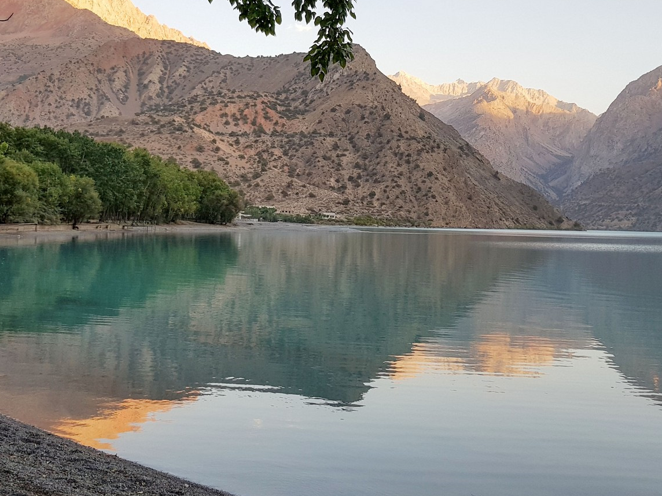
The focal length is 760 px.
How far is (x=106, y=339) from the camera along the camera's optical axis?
82.4 ft

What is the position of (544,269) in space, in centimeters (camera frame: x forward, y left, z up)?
(6974, -1878, -182)

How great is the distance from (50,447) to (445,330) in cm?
2223

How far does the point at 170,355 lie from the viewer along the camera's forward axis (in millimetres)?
23204

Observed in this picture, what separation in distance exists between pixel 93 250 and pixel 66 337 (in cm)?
4772

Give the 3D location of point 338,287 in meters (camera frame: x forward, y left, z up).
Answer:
(48.26, -0.40, -2.41)

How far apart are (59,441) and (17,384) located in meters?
6.31

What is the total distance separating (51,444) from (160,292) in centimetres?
2898

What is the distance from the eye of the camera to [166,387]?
1879cm

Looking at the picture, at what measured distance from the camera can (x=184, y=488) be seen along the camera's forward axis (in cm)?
1062

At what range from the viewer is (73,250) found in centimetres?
6995

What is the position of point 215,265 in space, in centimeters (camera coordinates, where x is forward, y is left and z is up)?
(6132, 934, -141)

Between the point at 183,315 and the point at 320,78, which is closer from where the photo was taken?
the point at 320,78

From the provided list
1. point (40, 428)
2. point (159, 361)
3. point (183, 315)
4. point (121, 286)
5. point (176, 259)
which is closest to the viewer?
point (40, 428)

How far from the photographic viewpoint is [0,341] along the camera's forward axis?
23.5m

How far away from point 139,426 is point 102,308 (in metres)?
18.8

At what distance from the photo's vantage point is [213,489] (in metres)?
11.2

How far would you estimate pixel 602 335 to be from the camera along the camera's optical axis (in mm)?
32654

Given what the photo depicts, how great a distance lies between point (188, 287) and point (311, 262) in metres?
26.4

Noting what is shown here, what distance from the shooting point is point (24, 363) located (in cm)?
2028

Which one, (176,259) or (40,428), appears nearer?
(40,428)

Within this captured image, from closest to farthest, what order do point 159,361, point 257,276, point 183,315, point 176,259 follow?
1. point 159,361
2. point 183,315
3. point 257,276
4. point 176,259

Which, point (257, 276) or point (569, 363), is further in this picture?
point (257, 276)
